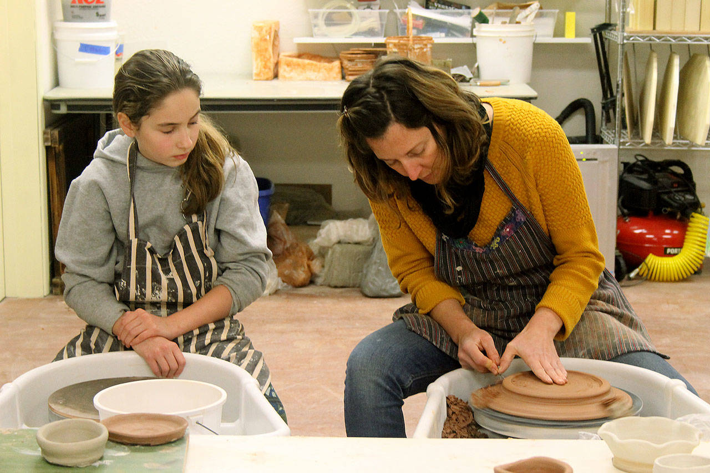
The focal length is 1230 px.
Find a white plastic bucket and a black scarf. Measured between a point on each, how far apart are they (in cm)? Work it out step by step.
White plastic bucket: pixel (166, 401), depth: about 228.0 cm
Black scarf: pixel (459, 197), depth: about 262.1 cm
Gap across the image: about 69.2 cm
Depth gap = 262.1 - 228.0 = 34.1 cm
Total distance = sqrt(gap across the image^2 + depth gap^2) = sqrt(69.2^2 + 34.1^2) = 77.1 cm
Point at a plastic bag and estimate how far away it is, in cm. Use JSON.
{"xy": [288, 253], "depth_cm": 495.7}
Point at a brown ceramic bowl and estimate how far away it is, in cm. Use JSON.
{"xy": [534, 466], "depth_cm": 189.6}
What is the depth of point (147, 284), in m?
2.640
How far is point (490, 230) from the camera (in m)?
2.640
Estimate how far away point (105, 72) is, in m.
4.699
